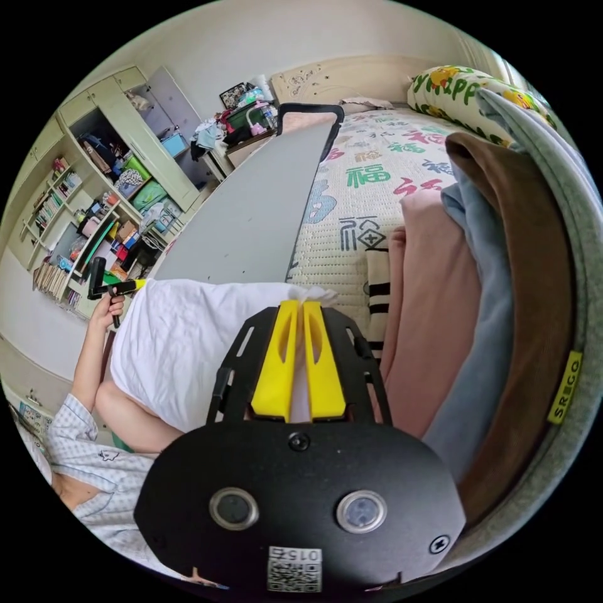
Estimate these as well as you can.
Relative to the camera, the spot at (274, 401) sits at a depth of 6 centimeters.
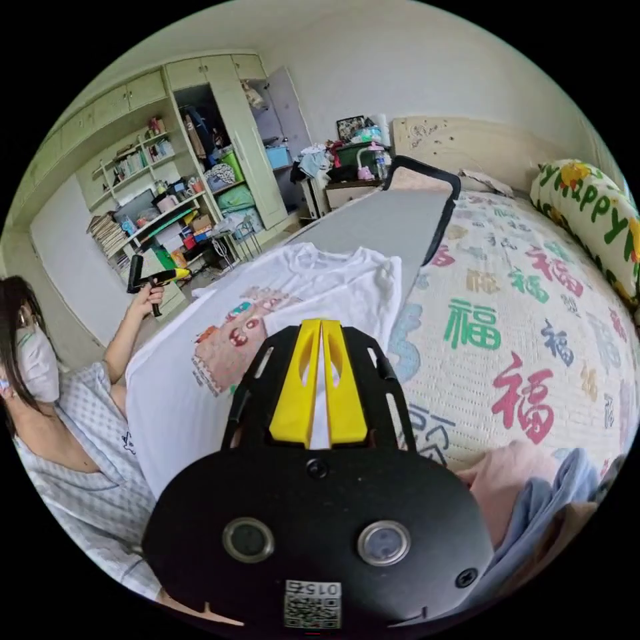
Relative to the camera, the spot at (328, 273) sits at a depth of 45 centimeters.
